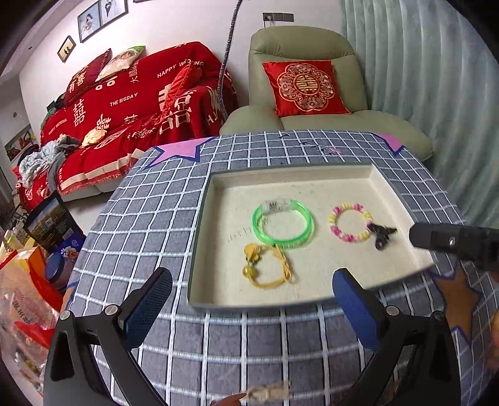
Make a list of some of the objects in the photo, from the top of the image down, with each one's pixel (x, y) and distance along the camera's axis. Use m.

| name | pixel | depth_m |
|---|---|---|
| red square cushion | [190, 74] | 0.804 |
| red square cushion | [307, 87] | 0.824 |
| red covered sofa | [131, 101] | 1.148 |
| white shallow box | [230, 198] | 0.302 |
| green plastic bracelet | [258, 215] | 0.260 |
| pink yellow bead bracelet | [364, 235] | 0.222 |
| yellow cord bracelet | [253, 251] | 0.220 |

